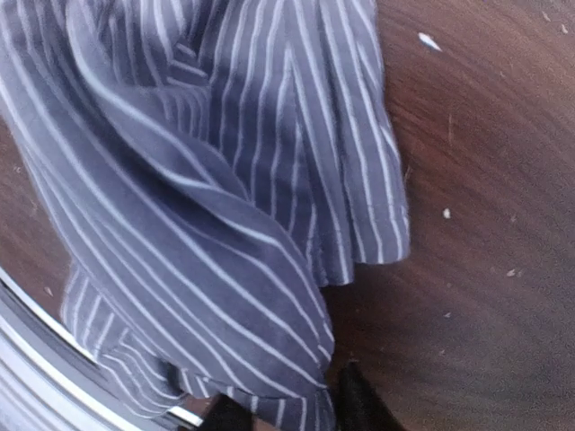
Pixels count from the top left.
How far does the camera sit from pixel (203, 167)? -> about 73 mm
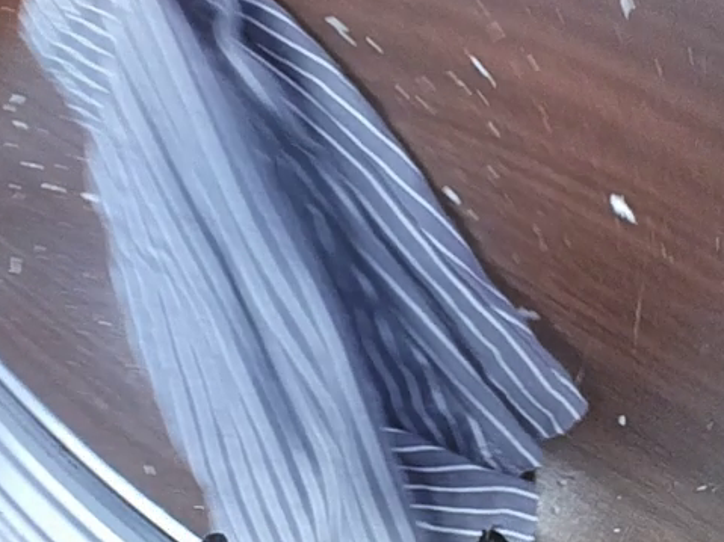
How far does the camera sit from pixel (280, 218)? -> about 148 mm
